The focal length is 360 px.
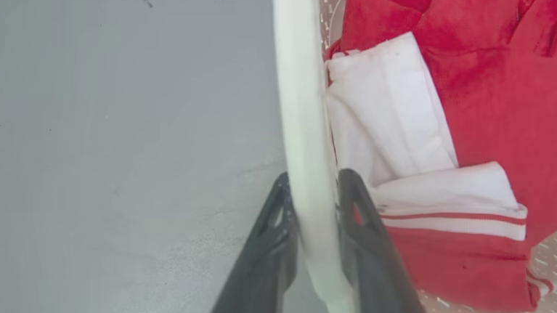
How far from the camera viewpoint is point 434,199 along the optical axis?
0.517ft

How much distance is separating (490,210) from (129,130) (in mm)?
305

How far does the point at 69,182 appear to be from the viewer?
0.347 metres

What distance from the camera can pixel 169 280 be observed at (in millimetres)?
330

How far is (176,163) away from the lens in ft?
1.108

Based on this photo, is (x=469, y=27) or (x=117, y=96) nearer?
(x=469, y=27)

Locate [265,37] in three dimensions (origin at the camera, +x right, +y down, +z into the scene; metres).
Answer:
(-0.012, -0.111, 0.336)

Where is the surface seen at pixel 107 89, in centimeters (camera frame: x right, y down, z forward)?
(-15.6, -6.2, 34.9)

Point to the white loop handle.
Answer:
(301,90)

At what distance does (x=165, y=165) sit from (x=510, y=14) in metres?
0.291

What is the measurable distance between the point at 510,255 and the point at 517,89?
0.253 ft

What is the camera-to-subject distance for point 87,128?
0.349m

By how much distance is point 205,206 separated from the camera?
0.332 metres

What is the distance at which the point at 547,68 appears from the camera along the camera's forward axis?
149 millimetres

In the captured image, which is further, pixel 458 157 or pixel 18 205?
pixel 18 205

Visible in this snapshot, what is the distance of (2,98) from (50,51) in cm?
6.2

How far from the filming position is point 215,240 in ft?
1.077
